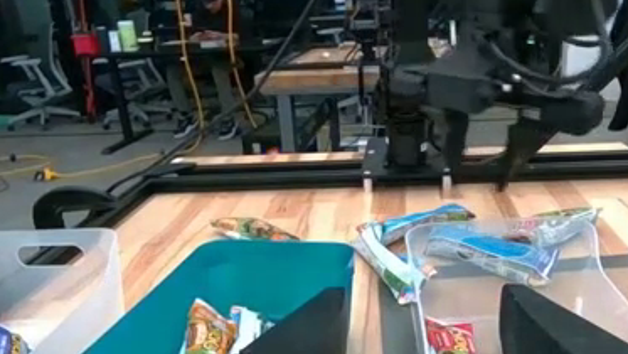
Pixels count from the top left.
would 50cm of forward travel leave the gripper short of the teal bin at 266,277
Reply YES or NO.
NO
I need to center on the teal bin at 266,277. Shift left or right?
Left
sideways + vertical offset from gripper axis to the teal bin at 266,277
Left by 10.1cm and down by 14.0cm
